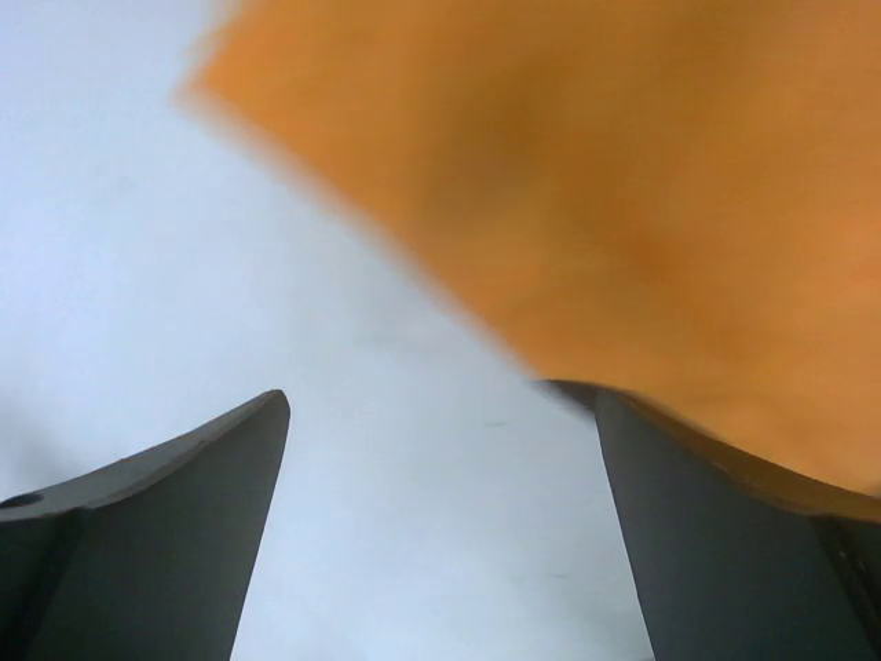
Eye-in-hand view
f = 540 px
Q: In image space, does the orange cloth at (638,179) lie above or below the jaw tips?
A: Above.
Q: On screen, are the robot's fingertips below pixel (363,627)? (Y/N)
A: N.
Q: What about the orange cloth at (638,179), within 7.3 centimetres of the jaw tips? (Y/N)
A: N.
